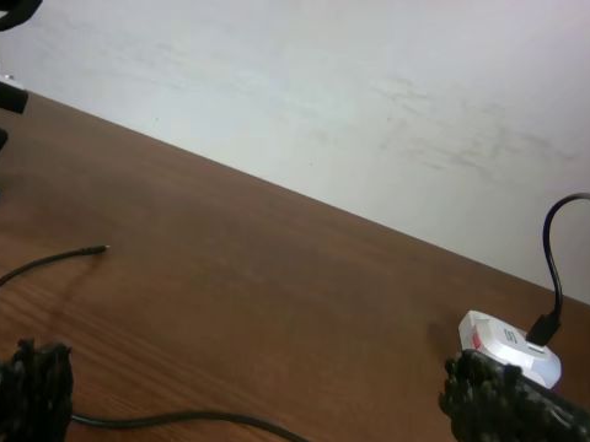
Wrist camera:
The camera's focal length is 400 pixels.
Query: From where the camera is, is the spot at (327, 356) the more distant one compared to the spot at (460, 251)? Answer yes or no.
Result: No
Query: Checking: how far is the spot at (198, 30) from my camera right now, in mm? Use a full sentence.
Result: From the look of it, the spot at (198, 30) is 576 mm from the camera.
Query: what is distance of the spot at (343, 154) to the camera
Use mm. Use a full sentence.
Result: The spot at (343, 154) appears at a camera distance of 604 mm.
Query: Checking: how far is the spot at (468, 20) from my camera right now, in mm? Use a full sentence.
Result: From the look of it, the spot at (468, 20) is 505 mm from the camera.
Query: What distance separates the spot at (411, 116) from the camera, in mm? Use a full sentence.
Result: The range from the camera to the spot at (411, 116) is 564 mm.
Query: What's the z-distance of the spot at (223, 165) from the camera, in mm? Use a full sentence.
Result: From the look of it, the spot at (223, 165) is 649 mm from the camera.
